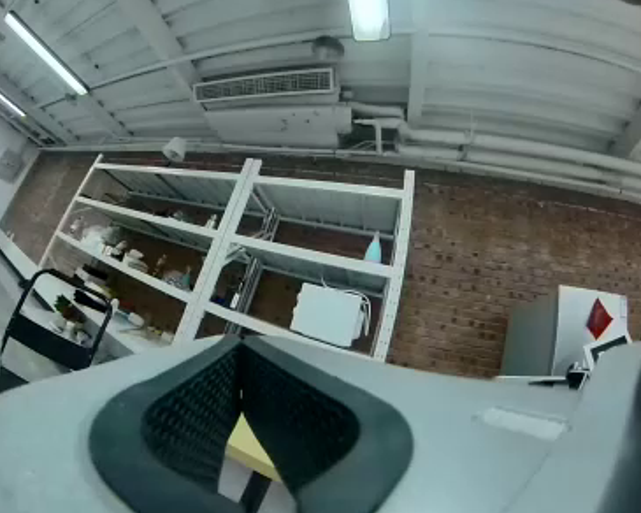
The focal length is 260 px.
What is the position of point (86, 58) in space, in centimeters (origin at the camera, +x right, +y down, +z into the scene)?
(-244.5, -214.9, 160.2)

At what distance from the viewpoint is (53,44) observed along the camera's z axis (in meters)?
1.319

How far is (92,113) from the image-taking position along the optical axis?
2419mm

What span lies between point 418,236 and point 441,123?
3.223ft

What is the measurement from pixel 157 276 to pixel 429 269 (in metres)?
2.031

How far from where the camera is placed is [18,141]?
2675 mm

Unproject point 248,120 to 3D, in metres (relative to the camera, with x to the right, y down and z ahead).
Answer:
(-0.578, -1.179, 2.028)

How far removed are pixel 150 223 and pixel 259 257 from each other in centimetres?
93.7

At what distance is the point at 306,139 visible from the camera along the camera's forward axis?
2173 mm

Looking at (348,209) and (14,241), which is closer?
(348,209)

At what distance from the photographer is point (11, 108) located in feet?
6.100

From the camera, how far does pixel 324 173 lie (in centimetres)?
232.9

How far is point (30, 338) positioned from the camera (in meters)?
0.832

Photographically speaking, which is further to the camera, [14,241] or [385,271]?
[14,241]

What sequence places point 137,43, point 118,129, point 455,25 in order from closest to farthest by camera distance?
point 455,25
point 137,43
point 118,129

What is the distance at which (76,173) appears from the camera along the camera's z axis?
115.86 inches

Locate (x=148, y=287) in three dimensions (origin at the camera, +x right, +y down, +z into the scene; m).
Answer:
(-1.513, 0.338, 2.063)

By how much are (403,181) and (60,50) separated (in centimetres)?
396.0

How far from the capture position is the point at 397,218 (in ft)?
5.377

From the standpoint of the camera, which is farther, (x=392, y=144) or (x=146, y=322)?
(x=392, y=144)

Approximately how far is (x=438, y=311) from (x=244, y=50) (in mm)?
2404

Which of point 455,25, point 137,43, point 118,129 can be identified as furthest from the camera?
point 118,129

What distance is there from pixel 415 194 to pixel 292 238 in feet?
3.396
